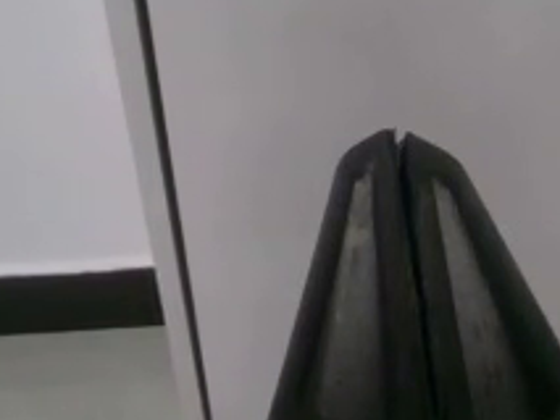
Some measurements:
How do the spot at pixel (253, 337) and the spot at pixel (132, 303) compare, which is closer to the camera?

That would be the spot at pixel (253, 337).

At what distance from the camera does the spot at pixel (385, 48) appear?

I'd estimate 0.269 m.

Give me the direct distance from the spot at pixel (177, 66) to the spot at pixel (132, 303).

0.541 m

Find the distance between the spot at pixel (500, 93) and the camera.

0.286 m from the camera.

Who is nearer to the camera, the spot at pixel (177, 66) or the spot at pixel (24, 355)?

I'd say the spot at pixel (177, 66).

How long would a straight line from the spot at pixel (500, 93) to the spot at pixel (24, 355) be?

~0.613 m

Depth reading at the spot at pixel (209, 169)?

Around 0.293 m.

